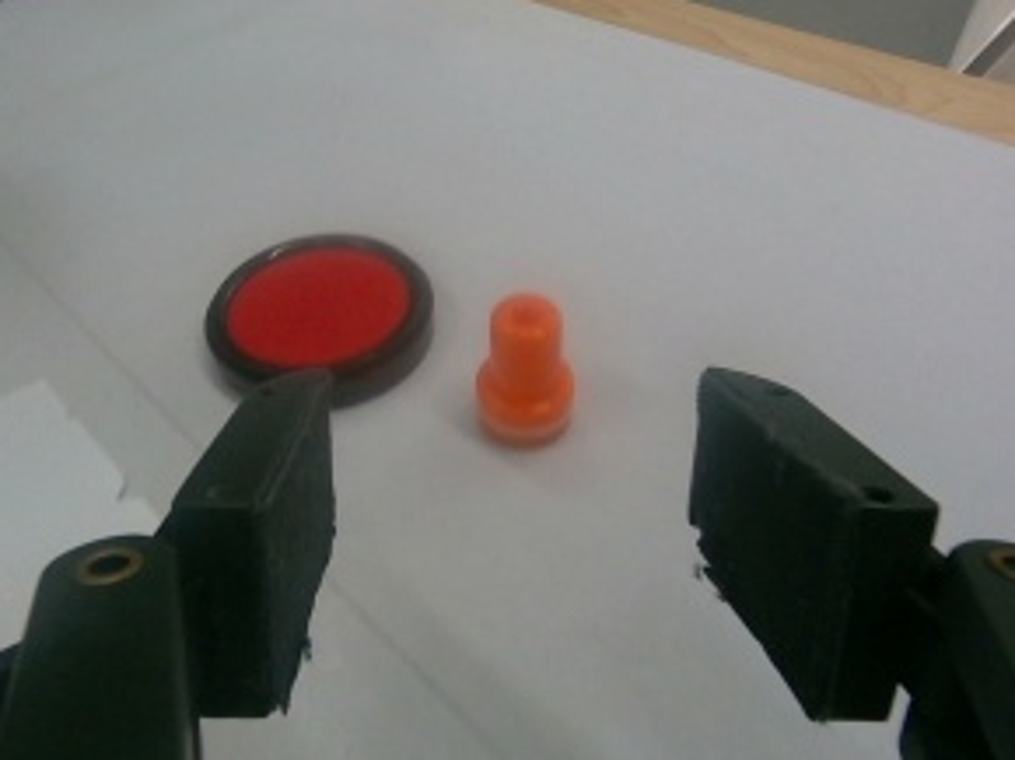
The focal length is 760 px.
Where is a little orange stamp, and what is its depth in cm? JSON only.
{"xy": [523, 372], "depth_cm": 19.0}
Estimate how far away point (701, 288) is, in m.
0.243
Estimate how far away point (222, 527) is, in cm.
7.1
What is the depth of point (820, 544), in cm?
7.5
